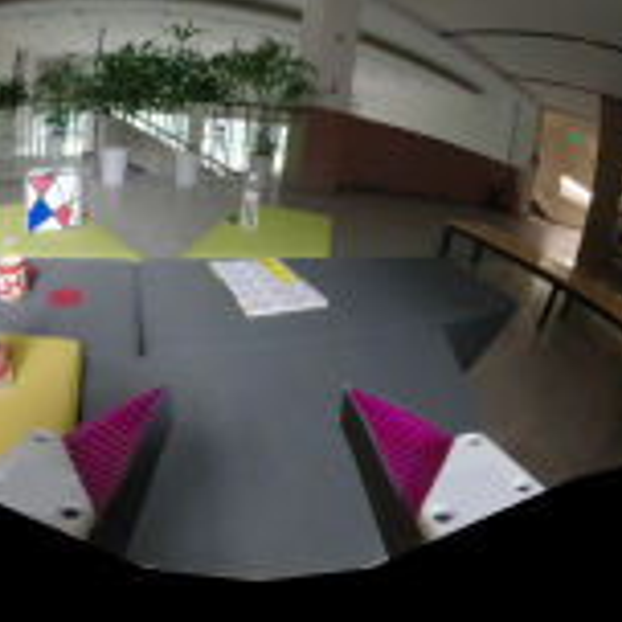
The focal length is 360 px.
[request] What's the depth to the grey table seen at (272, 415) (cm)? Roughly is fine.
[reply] 58 cm
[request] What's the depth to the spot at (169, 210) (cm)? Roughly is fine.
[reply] 288 cm
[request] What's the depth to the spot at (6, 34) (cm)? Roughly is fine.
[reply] 340 cm
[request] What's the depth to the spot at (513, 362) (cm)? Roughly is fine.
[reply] 170 cm
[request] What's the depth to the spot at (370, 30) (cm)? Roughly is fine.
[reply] 489 cm
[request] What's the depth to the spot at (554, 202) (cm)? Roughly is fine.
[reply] 776 cm
